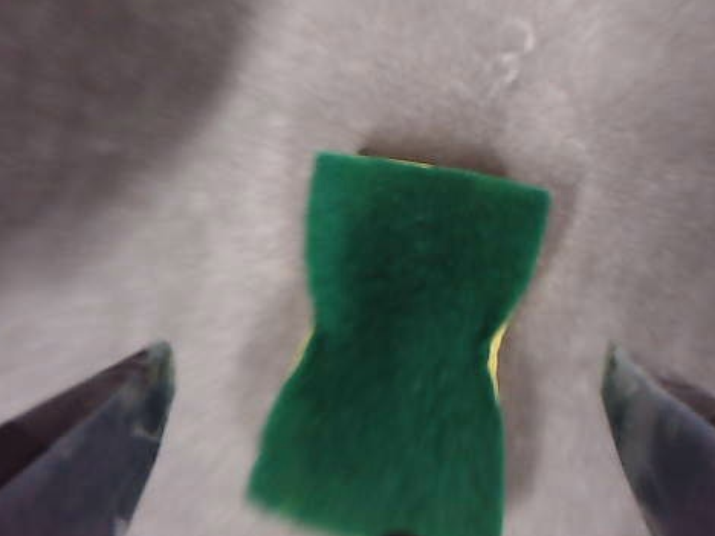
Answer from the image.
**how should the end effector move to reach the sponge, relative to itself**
2 millimetres to the left, 44 millimetres down, 34 millimetres forward.

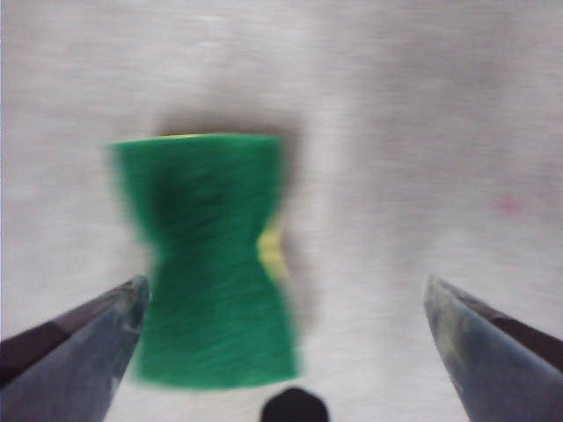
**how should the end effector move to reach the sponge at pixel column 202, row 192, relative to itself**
33 millimetres to the left, 23 millimetres up, 30 millimetres forward.

